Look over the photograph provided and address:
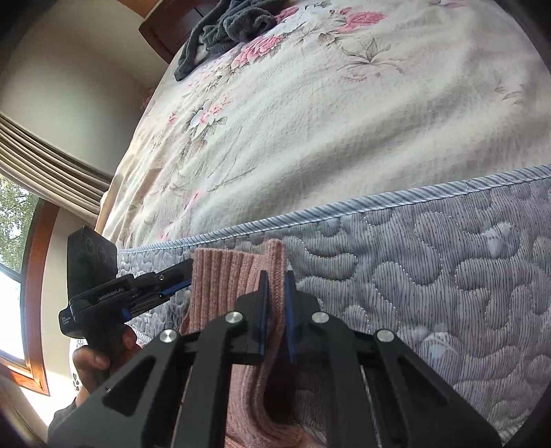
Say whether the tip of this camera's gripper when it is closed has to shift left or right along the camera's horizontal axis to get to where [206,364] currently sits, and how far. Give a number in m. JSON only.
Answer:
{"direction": "left", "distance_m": 0.025}

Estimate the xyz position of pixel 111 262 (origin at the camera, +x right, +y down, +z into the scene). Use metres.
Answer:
(-0.213, 0.047, 0.209)

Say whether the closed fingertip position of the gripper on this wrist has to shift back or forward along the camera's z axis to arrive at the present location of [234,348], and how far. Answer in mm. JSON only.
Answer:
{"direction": "back", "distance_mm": 59}

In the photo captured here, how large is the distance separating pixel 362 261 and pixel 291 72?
27.4 cm

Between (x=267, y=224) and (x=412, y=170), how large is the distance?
0.121m

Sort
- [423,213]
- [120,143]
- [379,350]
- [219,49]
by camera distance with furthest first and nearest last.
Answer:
[120,143] → [219,49] → [423,213] → [379,350]

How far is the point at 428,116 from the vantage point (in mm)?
111

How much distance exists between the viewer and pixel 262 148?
22.1 cm

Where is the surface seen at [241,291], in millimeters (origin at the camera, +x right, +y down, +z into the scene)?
(-24, 46, 143)

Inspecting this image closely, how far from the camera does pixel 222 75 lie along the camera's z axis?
1.317 feet

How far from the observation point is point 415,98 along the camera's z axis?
4.81 inches

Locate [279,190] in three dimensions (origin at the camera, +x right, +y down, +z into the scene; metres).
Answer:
(0.002, -0.031, 0.183)

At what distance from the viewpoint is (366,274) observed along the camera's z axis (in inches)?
4.48

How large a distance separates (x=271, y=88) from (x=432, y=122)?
0.754 ft

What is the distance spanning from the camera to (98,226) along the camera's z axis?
1.983ft

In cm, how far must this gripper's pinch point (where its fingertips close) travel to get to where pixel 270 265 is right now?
1.3

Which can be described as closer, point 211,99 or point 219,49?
point 211,99

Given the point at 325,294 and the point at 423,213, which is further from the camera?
the point at 325,294

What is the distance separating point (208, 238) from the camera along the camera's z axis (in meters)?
0.229

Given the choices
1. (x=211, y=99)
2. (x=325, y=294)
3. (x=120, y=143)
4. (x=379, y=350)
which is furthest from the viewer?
(x=120, y=143)

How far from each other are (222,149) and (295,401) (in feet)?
0.981

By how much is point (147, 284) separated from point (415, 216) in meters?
0.215

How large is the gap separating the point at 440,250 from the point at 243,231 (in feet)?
0.527

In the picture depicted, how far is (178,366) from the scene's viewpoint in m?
0.061

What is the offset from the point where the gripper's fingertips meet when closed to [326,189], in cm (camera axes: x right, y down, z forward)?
(3.6, -6.4, 2.4)

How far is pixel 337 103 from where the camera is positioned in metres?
0.176

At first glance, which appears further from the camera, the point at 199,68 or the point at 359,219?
the point at 199,68
